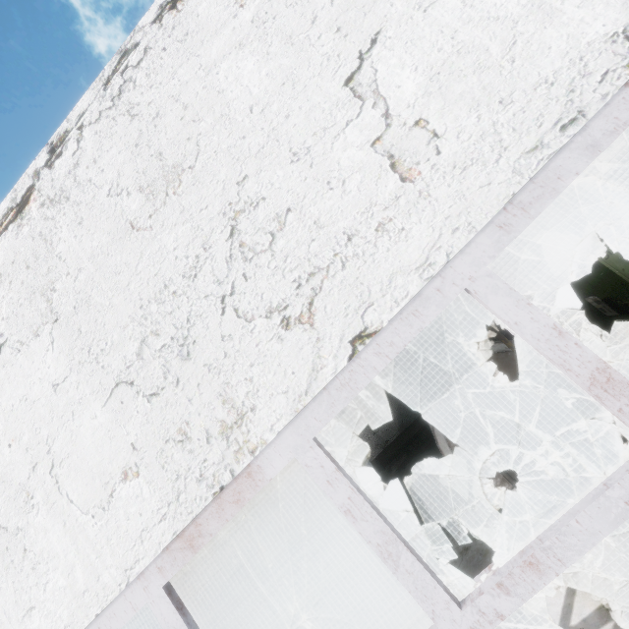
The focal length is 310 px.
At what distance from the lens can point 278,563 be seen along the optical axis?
817cm

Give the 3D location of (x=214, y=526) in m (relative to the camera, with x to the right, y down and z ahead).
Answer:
(-0.59, 1.24, 1.85)

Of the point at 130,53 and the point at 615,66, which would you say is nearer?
the point at 615,66

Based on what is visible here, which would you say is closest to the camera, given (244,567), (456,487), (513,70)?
(513,70)

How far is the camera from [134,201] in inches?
85.3

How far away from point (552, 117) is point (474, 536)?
10249 mm

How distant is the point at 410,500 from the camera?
524 inches

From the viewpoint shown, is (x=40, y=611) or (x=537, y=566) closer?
(x=537, y=566)

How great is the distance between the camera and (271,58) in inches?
78.6

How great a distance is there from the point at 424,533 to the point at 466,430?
553 centimetres

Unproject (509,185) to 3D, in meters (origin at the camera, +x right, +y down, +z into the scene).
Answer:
(0.98, -0.65, 1.58)

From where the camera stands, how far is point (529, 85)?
1.60m

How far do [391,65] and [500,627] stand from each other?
888 centimetres

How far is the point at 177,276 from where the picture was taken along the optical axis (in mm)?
2023

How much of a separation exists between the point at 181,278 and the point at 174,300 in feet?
0.48

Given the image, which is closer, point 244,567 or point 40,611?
point 40,611

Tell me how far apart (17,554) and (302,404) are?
7.53 feet

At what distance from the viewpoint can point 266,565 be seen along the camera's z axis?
7859 mm

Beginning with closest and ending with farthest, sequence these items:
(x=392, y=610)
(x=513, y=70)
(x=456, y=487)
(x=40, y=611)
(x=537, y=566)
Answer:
(x=537, y=566), (x=513, y=70), (x=40, y=611), (x=392, y=610), (x=456, y=487)

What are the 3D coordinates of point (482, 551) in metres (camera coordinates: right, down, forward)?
(4.14, 5.86, 7.77)

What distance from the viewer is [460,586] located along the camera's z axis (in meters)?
7.45

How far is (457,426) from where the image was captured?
22.9 ft

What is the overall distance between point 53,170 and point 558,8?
335 centimetres
